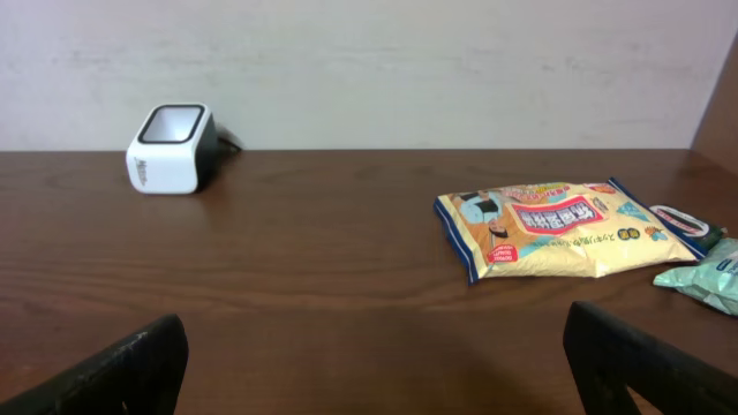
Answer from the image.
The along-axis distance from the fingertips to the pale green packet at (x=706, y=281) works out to 19 centimeters.
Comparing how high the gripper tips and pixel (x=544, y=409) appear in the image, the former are higher.
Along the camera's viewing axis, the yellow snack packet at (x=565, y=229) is 36 centimeters out.
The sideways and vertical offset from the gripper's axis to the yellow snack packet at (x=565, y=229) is 19 centimeters right and 10 centimeters down.
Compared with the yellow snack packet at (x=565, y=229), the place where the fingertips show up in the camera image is lower.
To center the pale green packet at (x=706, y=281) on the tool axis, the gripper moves 29 centimeters right and 12 centimeters down.
